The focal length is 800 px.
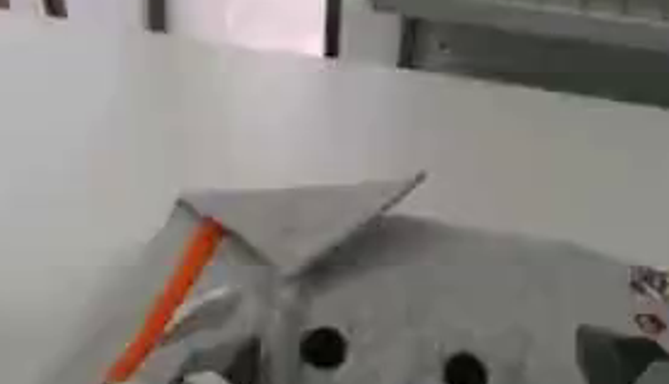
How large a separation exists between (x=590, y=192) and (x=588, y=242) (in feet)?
0.190

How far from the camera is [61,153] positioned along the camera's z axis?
445 millimetres

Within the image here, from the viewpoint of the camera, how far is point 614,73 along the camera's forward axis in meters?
1.396

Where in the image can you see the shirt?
[445, 305]

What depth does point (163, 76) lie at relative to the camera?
0.566 meters

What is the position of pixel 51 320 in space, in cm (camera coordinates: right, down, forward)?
(-10.6, 4.8, 31.2)

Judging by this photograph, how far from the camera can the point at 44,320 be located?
0.312 meters

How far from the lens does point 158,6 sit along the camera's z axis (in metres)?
1.964

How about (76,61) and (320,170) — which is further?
(76,61)

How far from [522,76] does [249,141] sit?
42.42 inches

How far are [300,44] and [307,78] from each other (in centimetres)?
132.1

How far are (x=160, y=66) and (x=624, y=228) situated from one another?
346 millimetres

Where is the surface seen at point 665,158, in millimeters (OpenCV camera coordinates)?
(202, -21, 471)

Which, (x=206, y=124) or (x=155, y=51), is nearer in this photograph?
(x=206, y=124)

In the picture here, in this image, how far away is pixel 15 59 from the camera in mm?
584

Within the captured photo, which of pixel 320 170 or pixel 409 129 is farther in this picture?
pixel 409 129

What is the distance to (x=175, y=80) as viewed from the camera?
1.827 ft

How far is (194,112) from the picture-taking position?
508 mm
